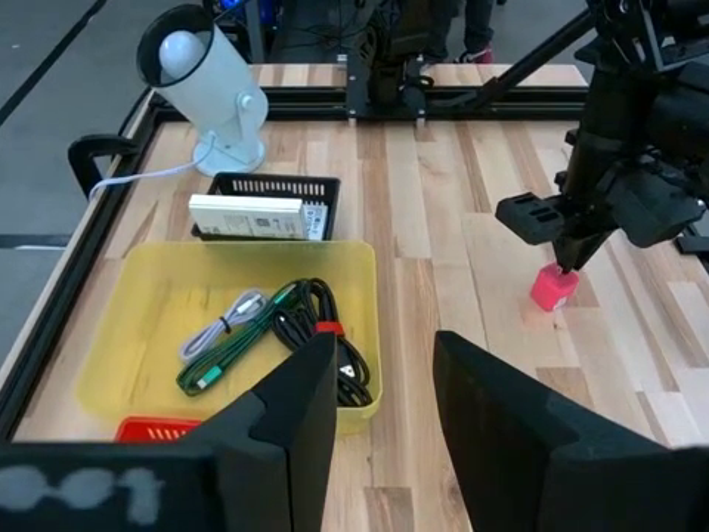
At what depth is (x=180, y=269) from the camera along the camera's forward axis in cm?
52.7

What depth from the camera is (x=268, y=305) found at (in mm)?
502

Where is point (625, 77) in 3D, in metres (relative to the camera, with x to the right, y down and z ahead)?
(0.202, -0.141, 0.359)

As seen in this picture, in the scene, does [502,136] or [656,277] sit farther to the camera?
[502,136]

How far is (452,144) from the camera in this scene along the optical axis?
75.2 centimetres

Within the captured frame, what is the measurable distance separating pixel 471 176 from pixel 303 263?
309mm

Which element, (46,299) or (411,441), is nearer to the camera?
(411,441)

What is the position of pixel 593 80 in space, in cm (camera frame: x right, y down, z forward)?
(19.2, -14.9, 38.7)

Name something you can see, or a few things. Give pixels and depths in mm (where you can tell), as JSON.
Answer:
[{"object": "black-and-red cable", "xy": [321, 318]}, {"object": "yellow bin", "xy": [136, 333], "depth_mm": 491}, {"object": "green cable", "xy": [232, 352]}]

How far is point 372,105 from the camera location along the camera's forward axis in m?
0.781

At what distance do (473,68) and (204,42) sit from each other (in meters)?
0.539

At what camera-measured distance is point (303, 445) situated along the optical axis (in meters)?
0.065

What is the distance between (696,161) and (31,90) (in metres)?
3.517

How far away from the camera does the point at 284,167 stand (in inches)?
27.81

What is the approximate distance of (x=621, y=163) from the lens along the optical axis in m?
0.396

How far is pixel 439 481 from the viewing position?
40.3cm

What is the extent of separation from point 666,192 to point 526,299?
192mm

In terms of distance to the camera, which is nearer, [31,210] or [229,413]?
[229,413]
